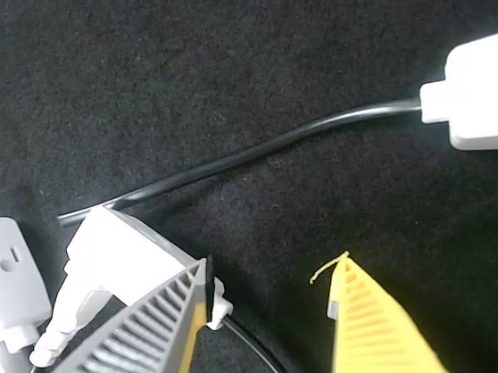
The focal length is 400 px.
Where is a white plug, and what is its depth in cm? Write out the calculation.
Pixel: (481, 94)
Edge pixels: (473, 42), (473, 149)
Size in the image = 149 - 42 = 107 px
Real size ≈ 3.0 cm
Depth = focal length * real size / size in the image = 400 * 3.0 / 107 = 11.2 cm
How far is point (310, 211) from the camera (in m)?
0.142
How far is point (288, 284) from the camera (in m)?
0.141
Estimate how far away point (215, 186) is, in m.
0.155
